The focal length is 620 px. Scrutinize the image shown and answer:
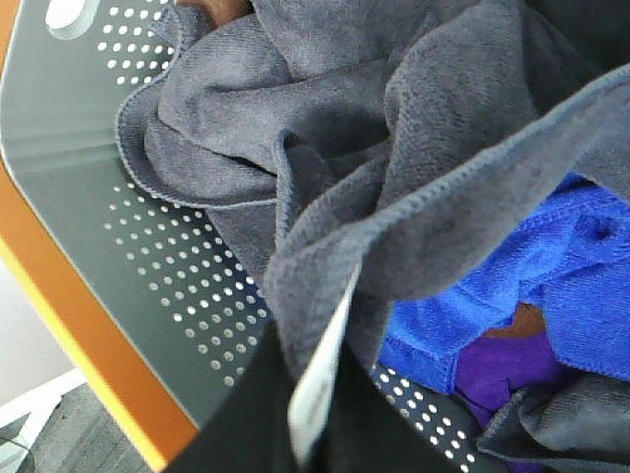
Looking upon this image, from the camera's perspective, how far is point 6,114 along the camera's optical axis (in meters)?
0.299

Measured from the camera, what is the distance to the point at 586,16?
0.250 m

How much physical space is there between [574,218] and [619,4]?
8.7 centimetres

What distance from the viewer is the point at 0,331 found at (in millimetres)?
324

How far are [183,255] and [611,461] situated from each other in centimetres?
23.7

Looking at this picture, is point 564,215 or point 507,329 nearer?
point 564,215

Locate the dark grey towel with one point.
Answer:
(402, 119)

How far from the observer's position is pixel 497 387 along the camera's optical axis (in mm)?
355

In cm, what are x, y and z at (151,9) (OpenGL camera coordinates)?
(-8.8, 12.2, -32.5)

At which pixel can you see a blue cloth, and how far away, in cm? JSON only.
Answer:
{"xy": [552, 281], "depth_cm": 28.9}

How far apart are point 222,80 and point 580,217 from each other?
0.174 m

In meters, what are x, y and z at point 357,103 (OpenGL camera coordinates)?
(0.019, 0.059, -0.270)

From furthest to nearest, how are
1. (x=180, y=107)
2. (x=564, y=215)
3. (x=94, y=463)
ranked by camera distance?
(x=94, y=463) → (x=180, y=107) → (x=564, y=215)

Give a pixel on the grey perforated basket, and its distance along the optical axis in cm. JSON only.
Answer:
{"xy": [113, 231], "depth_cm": 31.8}

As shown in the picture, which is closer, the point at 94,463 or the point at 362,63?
the point at 362,63

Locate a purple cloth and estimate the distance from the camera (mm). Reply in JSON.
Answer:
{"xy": [502, 387], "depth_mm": 355}

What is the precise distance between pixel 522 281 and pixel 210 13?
0.208 metres

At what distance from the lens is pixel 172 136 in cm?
31.9

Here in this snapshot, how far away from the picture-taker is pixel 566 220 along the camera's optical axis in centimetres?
26.4

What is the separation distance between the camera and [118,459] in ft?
5.932

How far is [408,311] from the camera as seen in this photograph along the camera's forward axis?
32.2 centimetres
